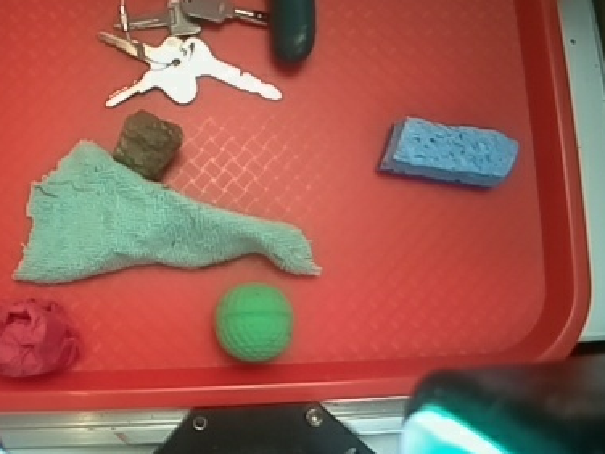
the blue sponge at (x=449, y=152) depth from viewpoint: 34 centimeters.
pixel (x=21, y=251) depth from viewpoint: 30 centimeters.
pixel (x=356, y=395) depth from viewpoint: 31 centimeters.
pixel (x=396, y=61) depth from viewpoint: 36 centimeters.
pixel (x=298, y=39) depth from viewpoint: 33 centimeters.
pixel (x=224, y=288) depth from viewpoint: 32 centimeters.
